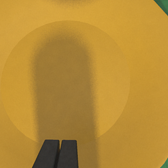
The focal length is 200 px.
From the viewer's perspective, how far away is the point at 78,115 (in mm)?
208

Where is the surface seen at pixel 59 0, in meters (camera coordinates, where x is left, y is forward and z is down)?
(0.028, 0.232, -0.095)

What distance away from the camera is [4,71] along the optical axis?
0.739ft

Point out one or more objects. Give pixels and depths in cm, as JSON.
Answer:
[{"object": "plate", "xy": [72, 82], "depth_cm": 21.6}]

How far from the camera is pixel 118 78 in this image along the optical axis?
0.213m

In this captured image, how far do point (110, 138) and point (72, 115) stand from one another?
4.3cm

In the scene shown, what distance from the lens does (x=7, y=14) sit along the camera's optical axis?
0.752ft

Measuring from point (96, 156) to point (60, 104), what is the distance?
0.063 metres

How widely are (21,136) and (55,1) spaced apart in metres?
0.153

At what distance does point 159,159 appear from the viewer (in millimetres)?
175

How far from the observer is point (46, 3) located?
0.232 metres

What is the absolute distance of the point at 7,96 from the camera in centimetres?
21.8

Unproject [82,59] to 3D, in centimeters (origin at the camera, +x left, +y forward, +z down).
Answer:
(0.1, 22.1, -2.7)

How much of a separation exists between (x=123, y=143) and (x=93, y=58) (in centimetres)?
9.2

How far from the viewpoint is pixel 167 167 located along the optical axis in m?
0.194
